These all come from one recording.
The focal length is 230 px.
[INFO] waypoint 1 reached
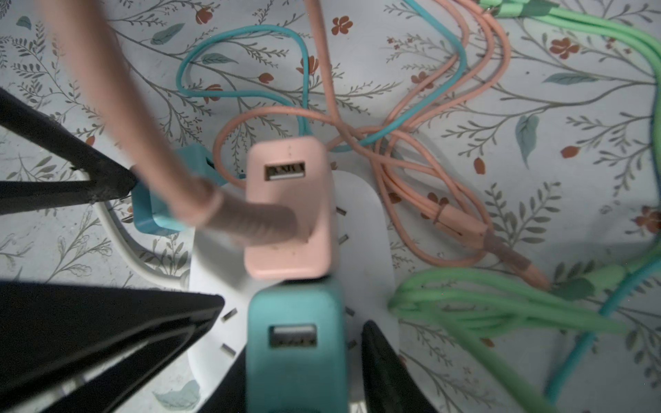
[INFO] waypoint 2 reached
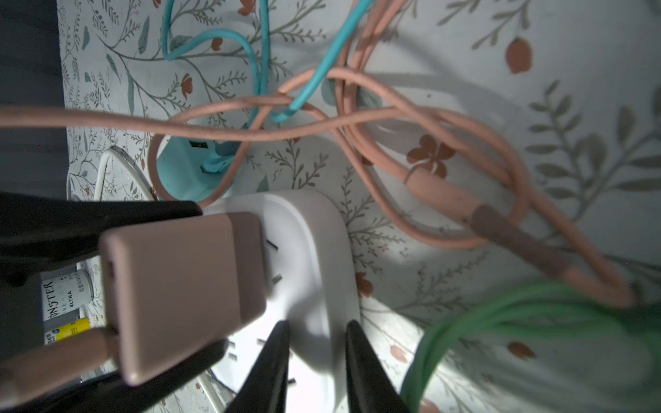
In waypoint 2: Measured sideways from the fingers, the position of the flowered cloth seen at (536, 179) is 6.9 cm right.
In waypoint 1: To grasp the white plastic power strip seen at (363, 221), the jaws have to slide right.
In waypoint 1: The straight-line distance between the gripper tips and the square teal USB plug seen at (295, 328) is 4.0 cm.
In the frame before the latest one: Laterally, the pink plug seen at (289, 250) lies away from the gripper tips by 0.7 cm left.
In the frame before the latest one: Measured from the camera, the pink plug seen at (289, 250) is 6.4 cm away.
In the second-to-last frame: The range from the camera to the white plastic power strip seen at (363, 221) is 11.0 cm.
